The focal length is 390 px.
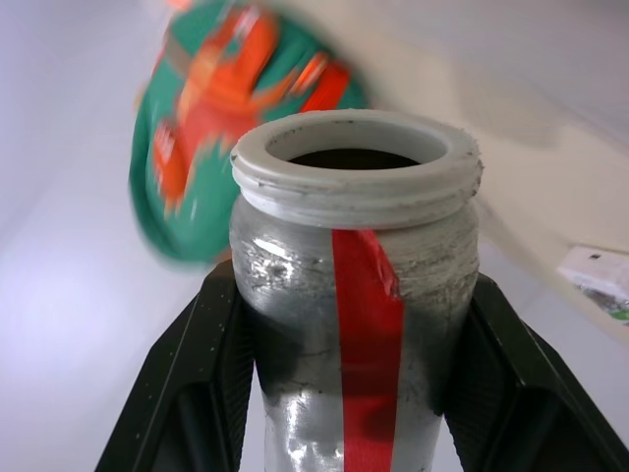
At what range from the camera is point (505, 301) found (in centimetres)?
7.2

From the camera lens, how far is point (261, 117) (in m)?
0.255

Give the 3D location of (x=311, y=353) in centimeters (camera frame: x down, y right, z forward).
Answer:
(2.0, -0.1, 6.7)

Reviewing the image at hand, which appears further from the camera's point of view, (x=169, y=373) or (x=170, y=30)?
(x=170, y=30)

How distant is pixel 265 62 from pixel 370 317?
227 millimetres

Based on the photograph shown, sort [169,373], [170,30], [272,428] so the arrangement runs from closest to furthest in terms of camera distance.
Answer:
[169,373] < [272,428] < [170,30]

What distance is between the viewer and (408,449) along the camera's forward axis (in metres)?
0.078

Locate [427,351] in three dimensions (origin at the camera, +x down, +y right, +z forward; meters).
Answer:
(0.020, 0.019, 0.066)

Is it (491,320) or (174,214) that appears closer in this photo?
(491,320)

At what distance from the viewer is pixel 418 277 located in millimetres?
59

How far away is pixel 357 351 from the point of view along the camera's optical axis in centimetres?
6.5

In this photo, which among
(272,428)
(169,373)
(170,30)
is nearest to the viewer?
(169,373)

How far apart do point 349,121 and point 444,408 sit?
6.1 centimetres

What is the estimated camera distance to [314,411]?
0.242 ft

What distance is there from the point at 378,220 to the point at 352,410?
3.8 centimetres

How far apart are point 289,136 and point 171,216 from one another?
310mm

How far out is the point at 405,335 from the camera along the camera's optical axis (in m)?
0.063

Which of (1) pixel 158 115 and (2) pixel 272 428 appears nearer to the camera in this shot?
(2) pixel 272 428

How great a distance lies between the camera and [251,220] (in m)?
0.065

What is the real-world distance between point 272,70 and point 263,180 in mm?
211

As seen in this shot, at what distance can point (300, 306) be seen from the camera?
0.062 meters

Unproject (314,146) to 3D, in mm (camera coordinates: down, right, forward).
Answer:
(-18, 0, 75)

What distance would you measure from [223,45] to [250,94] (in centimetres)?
4.4
